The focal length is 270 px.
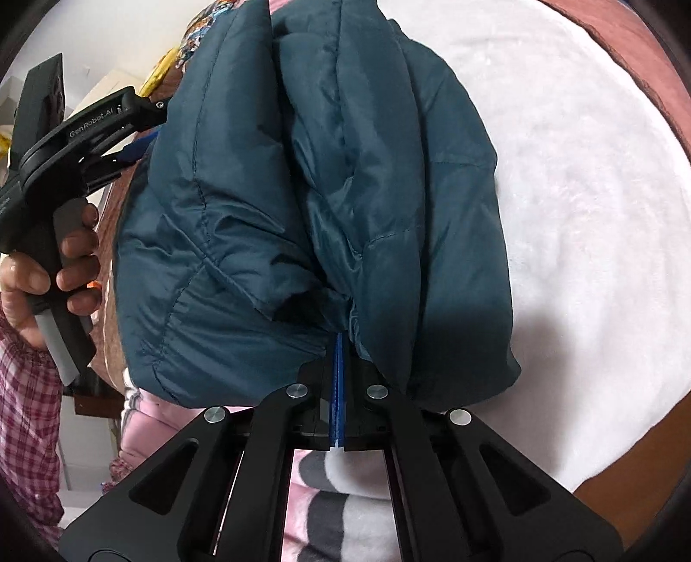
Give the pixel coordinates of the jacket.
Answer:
[311, 208]

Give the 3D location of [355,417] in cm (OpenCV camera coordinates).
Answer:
(0.4, 4.3, 7.3)

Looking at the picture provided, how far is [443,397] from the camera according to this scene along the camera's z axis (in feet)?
0.316

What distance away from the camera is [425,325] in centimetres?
9.8

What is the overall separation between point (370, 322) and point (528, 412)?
8.0 cm

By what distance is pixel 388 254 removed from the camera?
0.090 meters

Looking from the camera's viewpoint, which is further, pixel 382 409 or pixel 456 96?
pixel 456 96

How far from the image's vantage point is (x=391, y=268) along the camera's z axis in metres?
0.090

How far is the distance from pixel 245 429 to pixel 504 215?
0.136 metres

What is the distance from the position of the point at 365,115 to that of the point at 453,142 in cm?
4.3

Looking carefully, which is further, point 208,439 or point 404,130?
point 404,130

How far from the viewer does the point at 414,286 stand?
0.091 metres

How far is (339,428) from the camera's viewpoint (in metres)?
0.070

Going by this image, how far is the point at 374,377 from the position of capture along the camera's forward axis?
0.089 metres

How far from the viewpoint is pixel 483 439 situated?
54 millimetres

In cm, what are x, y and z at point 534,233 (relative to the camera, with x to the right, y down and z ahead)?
(8.6, -2.0, 9.6)

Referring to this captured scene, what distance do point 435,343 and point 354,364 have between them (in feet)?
0.106

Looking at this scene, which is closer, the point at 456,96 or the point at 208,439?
the point at 208,439
